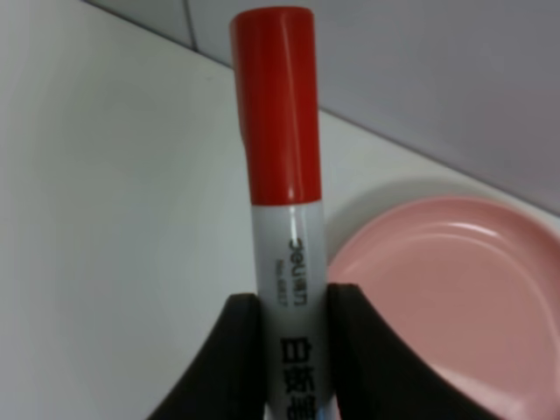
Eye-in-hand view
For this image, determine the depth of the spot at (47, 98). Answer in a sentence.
The camera sees the spot at (47, 98) at a depth of 40.1cm.
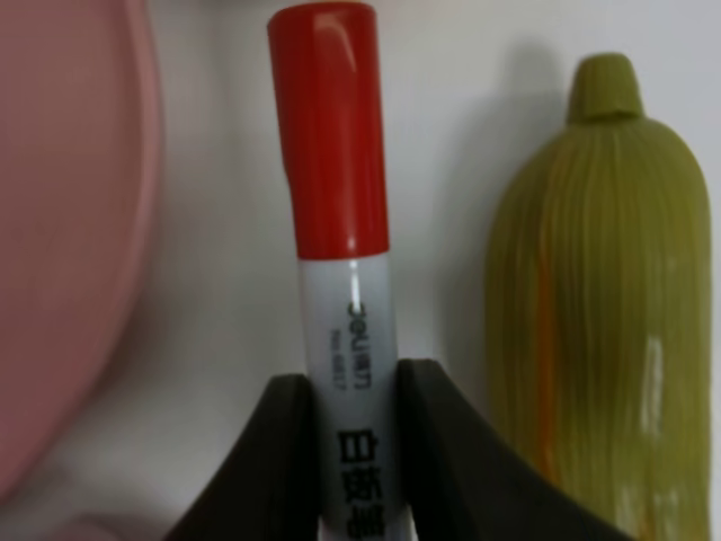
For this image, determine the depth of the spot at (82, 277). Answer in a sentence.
The camera sees the spot at (82, 277) at a depth of 17.3cm.
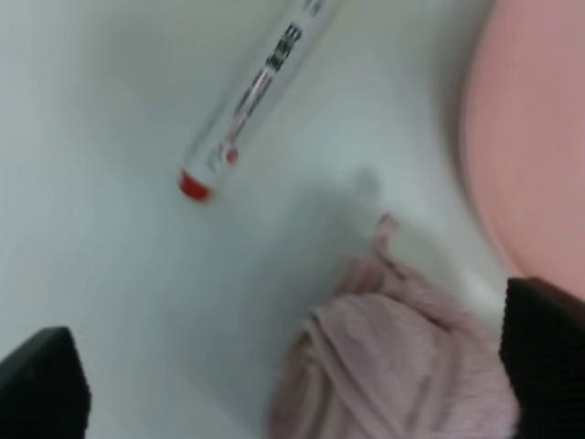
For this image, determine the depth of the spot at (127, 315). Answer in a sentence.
The camera sees the spot at (127, 315) at a depth of 24.5cm.
